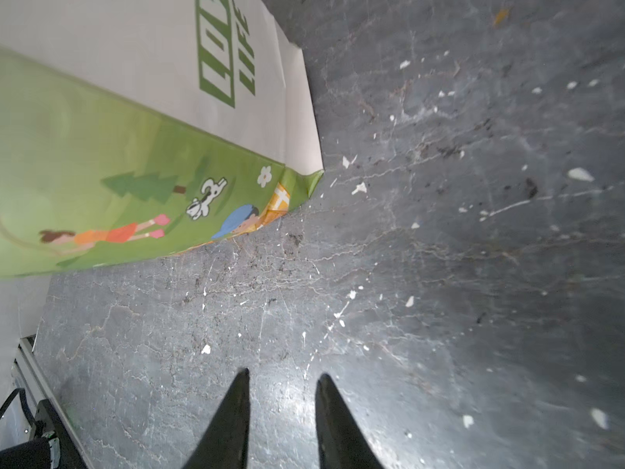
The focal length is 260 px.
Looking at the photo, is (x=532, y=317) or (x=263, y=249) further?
(x=263, y=249)

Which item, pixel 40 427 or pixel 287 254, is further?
pixel 40 427

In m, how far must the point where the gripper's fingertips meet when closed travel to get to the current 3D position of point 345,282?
0.107

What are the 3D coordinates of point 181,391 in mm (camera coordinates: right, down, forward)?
(-131, 147, 249)

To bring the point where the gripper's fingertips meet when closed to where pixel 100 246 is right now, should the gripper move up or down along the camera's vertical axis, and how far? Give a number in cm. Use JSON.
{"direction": "up", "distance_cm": 4.6}

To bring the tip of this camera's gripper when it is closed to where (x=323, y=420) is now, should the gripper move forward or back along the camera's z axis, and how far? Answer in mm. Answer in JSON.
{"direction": "back", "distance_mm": 20}

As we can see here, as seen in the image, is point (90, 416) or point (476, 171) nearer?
point (476, 171)

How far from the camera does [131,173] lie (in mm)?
86

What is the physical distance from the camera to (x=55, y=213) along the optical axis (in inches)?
2.83

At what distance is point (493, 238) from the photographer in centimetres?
15.9

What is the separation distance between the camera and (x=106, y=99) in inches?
2.93

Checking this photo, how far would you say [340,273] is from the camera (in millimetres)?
195

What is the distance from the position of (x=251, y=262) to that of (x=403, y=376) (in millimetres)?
142

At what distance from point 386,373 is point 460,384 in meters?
0.039

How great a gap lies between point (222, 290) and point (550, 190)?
242 mm

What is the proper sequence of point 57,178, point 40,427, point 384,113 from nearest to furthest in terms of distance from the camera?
point 57,178
point 384,113
point 40,427

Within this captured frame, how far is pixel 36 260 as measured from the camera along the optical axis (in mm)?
77

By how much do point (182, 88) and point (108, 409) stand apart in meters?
0.386

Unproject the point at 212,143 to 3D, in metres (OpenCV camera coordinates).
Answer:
(-0.047, -0.039, 0.116)

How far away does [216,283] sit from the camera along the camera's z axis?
25.1 cm

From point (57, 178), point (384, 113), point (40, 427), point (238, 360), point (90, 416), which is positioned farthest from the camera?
point (40, 427)

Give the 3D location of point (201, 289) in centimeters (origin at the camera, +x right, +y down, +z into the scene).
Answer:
(-11.6, 5.3, 26.0)

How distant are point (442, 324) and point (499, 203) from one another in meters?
0.072

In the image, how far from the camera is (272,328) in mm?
213

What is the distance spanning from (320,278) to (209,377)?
0.470 feet

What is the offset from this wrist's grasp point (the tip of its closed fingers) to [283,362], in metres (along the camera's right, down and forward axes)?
(-0.011, 0.044, 0.110)

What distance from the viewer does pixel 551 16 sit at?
16.5 centimetres
